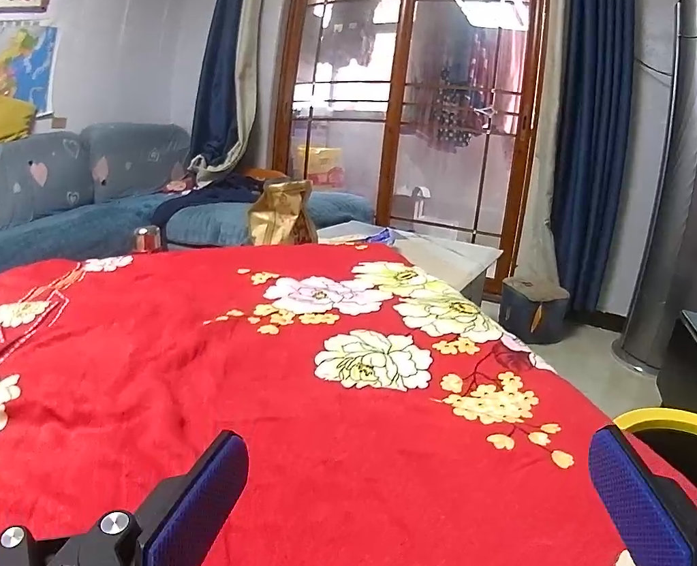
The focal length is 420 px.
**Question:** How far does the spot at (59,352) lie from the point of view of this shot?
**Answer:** 0.368 m.

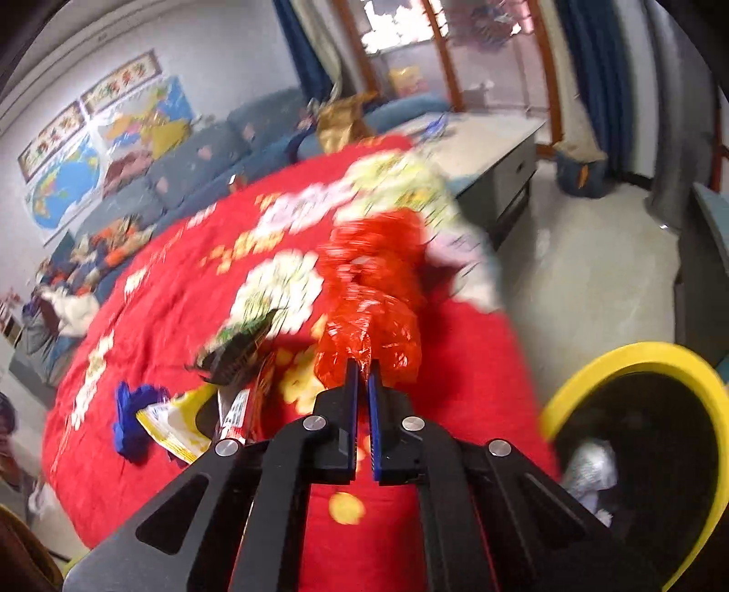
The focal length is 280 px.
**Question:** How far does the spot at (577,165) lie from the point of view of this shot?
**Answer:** 0.972 m.

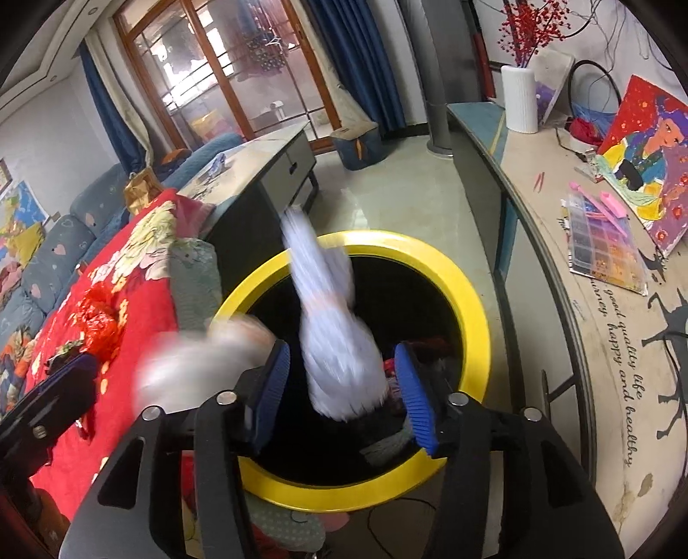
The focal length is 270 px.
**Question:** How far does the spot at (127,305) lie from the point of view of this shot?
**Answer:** 0.244 m.

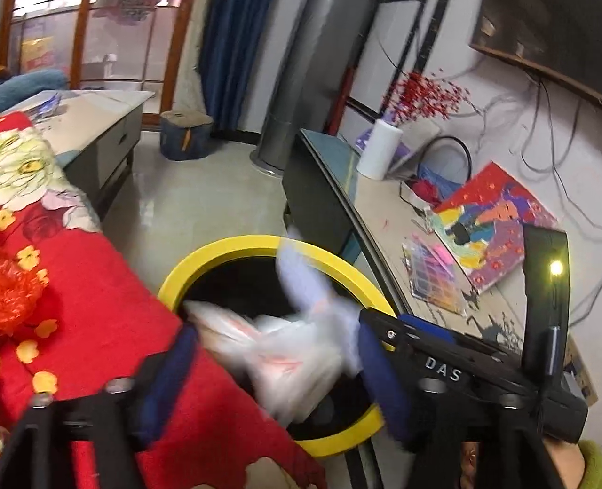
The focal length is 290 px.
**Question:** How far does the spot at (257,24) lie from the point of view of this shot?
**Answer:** 1.412 m.

